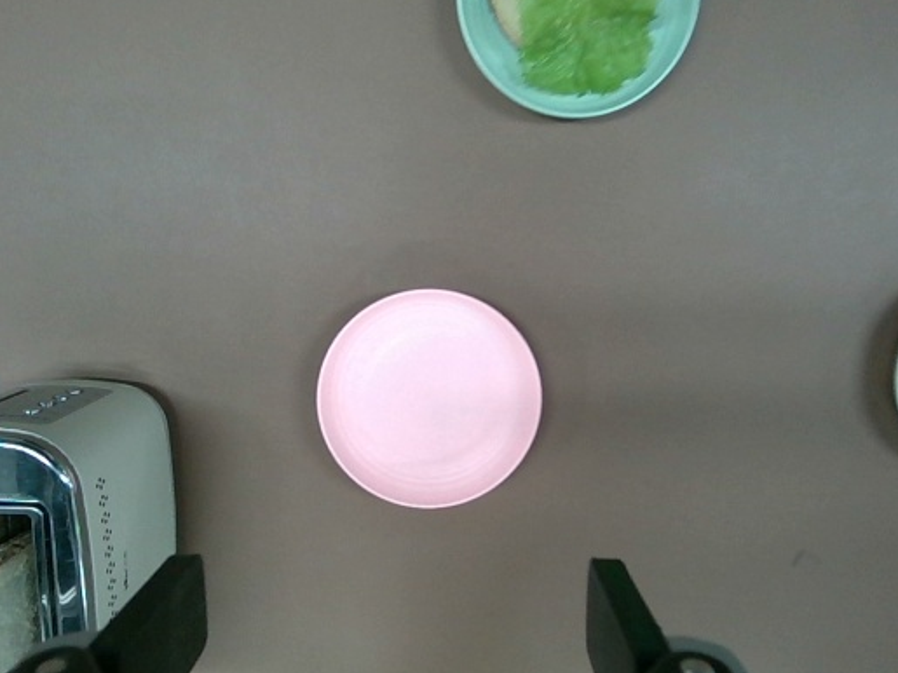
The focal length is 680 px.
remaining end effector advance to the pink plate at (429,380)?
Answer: 449 mm from the fingertips.
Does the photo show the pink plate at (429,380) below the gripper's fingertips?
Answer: No.
